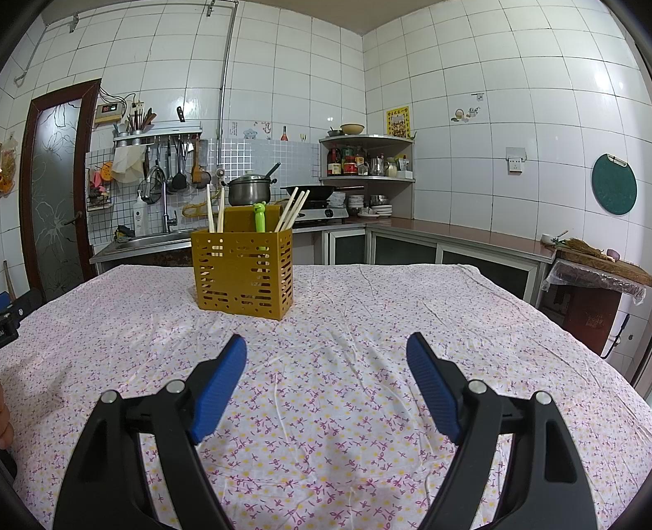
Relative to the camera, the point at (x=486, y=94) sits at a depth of 1.2 m.
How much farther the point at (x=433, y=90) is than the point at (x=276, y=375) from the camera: 1.3 m.
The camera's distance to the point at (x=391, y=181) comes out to 2.0 m.
